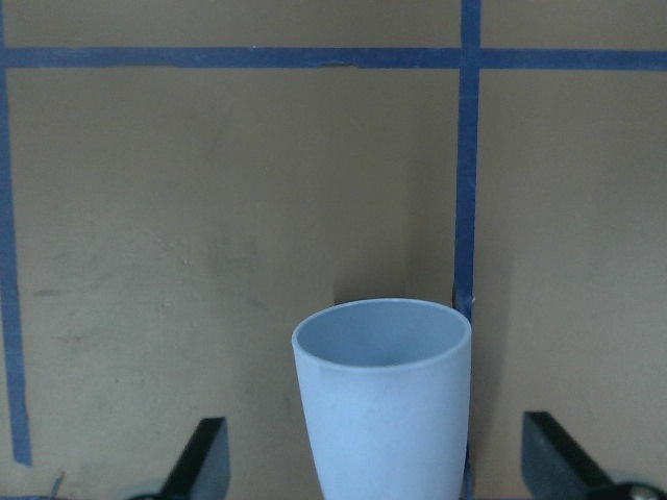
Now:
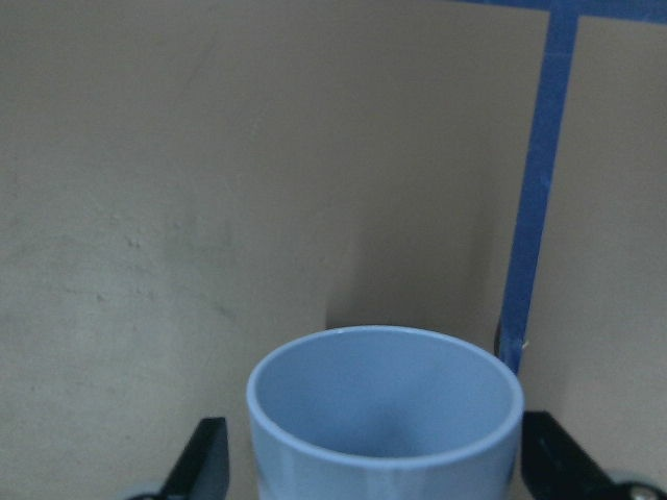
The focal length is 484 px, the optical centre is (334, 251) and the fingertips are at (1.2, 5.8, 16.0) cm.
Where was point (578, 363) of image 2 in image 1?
[513, 309]
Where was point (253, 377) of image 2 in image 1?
[294, 335]
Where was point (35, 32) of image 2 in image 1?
[98, 120]
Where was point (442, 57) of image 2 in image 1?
[389, 108]
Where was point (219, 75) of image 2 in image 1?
[235, 136]
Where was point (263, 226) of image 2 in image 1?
[279, 239]
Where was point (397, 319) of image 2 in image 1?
[383, 292]
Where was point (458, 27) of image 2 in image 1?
[397, 86]
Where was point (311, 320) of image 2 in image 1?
[321, 301]
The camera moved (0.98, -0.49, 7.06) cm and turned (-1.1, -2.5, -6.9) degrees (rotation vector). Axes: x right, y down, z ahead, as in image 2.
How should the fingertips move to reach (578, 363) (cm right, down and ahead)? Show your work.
Same point in image 1: (513, 309)
Lens distortion: small
With the camera's turn undone = (513, 309) rotated by (1.1, 2.5, 6.9) degrees = (529, 323)
Parallax in x = 529 - 578 = -49 px
Pixels from centre = 529 - 334 = 195 px
Depth = (focal length × move right - pixels from centre × move ahead) / parallax = (484 × 0.98 - 195 × 7.06) / (-49) = (474.32 - 1376.7) / (-49) = -902.38 / (-49) = 18.4 cm
Right of the camera = (x - centre x) × depth / focal length = (578 - 334) × 18.4 / 484 = 9.3 cm
Down from the camera = (y - centre y) × depth / focal length = (363 - 251) × 18.4 / 484 = 4.3 cm
Offset = (right, down, depth) - fingertips = (9.3, 4.3, 18.4) - (1.2, 5.8, 16.0) = (8.1, -1.5, 2.4) cm
Would closing now pinch that exact spot? no
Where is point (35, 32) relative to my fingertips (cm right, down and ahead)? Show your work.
Same point in image 1: (98, 120)
Lens distortion: small
With the camera's turn undone = (98, 120) rotated by (1.1, 2.5, 6.9) degrees = (140, 87)
Parallax in x = 140 - 35 = 105 px
Pixels from centre = 140 - 334 = -194 px
Depth = (focal length × move right - pixels from centre × move ahead) / parallax = (484 × 0.98 - (-194) × 7.06) / 105 = (474.32 - (-1369.64)) / 105 = 1843.96 / 105 = 17.6 cm
Right of the camera = (x - centre x) × depth / focal length = (35 - 334) × 17.6 / 484 = -10.9 cm
Down from the camera = (y - centre y) × depth / focal length = (32 - 251) × 17.6 / 484 = -8.0 cm
Offset = (right, down, depth) - fingertips = (-10.9, -8.0, 17.6) - (1.2, 5.8, 16.0) = (-12.1, -13.8, 1.6) cm
Would closing now pinch that exact spot? no
